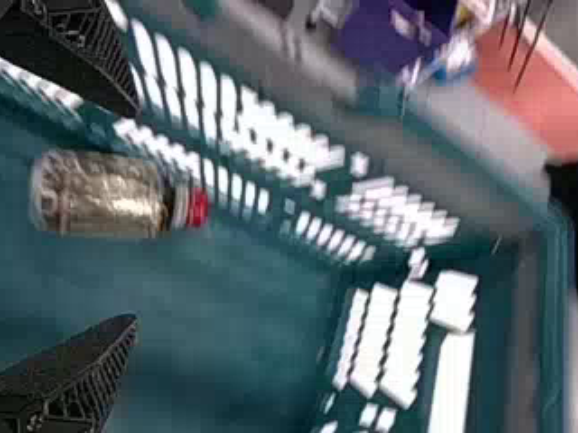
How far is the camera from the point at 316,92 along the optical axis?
214 millimetres

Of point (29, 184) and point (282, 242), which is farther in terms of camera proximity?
point (282, 242)

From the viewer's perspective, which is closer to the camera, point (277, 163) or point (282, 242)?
point (277, 163)

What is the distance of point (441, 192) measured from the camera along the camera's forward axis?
0.26m

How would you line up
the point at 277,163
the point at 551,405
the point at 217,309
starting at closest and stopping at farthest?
the point at 551,405
the point at 277,163
the point at 217,309

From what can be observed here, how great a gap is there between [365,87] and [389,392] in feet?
0.81

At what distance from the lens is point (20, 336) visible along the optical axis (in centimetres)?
31.2

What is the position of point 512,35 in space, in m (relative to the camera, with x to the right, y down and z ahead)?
(1.411, -1.149, 2.426)

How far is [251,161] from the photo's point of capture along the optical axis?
0.30 meters

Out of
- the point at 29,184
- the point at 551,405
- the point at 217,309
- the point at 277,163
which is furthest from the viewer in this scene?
the point at 217,309

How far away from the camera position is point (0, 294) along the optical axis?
1.023 feet

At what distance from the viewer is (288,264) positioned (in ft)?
1.43

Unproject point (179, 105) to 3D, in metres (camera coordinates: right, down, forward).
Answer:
(-0.074, -0.075, 0.266)

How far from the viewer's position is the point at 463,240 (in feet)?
1.02

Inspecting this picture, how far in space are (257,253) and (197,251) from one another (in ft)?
0.21

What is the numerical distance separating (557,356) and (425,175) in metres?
0.13

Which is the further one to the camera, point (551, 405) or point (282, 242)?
point (282, 242)

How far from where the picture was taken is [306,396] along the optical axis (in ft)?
1.35

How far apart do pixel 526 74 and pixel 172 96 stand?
271.2cm

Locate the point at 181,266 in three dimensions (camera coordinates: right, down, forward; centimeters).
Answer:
(-10.5, 4.9, 38.4)

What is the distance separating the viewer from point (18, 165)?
339mm

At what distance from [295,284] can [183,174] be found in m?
0.17

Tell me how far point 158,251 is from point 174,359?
0.10 metres
